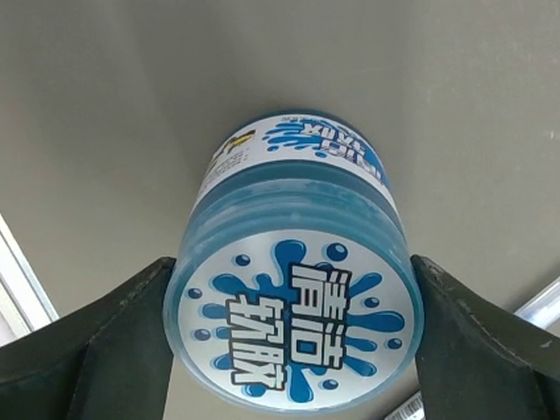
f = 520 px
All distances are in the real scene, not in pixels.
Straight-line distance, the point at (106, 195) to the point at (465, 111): 13.0 cm.
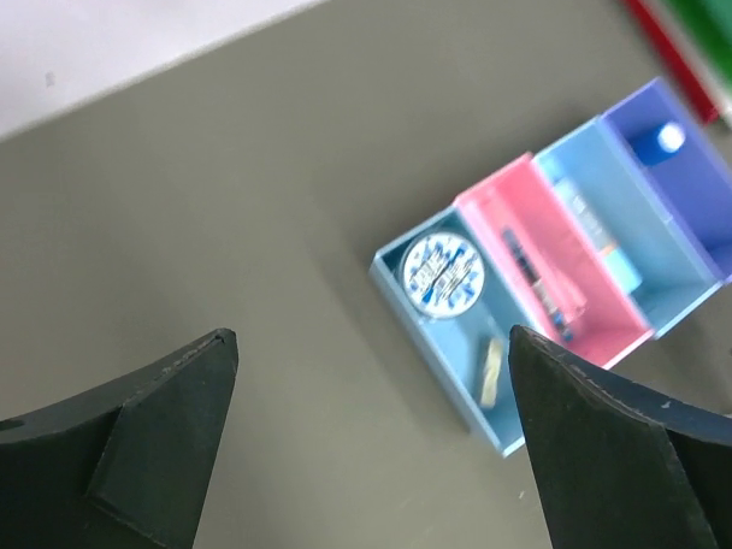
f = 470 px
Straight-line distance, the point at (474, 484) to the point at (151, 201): 35.8 cm.
